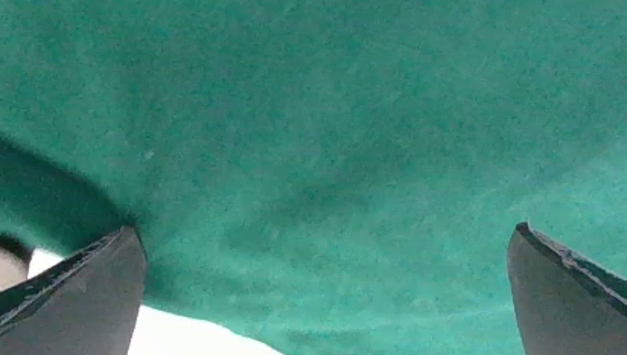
Depth estimate for the spot at (579, 34), please. (Unit: mm) -> Around 141 mm.
From where this photo was taken, how far away is the spot at (309, 46) in mm? -> Roughly 133 mm.
nearer the camera? the spot at (238, 25) or the spot at (242, 200) -> The spot at (238, 25) is closer to the camera.
